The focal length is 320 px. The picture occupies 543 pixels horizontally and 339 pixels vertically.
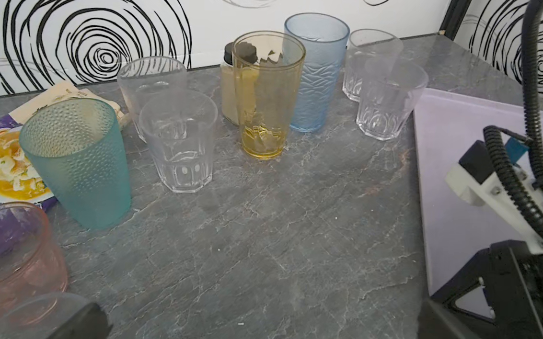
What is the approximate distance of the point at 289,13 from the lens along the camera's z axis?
61.0 cm

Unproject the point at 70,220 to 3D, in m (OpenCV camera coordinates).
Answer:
(-0.221, 0.051, 0.357)

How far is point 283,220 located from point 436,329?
0.937 ft

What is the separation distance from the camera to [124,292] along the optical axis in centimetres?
31.2

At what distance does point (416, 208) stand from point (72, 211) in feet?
1.245

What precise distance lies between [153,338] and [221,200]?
0.482 feet

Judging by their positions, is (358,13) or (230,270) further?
(358,13)

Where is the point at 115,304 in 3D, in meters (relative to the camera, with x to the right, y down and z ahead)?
(-0.143, 0.114, 0.305)

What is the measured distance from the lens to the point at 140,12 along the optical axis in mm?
517

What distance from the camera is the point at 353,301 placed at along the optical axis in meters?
0.320

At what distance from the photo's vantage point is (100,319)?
95 mm

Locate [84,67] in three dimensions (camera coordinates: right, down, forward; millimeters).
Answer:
(-327, -167, 539)

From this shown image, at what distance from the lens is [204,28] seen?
57.1cm

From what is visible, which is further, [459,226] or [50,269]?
[459,226]

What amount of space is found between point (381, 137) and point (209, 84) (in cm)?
28.8

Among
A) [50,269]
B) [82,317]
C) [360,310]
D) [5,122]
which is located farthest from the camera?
[5,122]

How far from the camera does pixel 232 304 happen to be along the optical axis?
311mm

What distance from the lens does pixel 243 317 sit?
30.5 centimetres

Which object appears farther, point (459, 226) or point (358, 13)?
point (358, 13)

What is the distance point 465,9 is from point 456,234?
0.591 m

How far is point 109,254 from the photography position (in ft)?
1.098

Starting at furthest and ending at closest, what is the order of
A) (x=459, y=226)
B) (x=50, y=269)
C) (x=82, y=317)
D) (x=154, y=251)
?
1. (x=459, y=226)
2. (x=154, y=251)
3. (x=50, y=269)
4. (x=82, y=317)

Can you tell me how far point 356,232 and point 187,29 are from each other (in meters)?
0.437
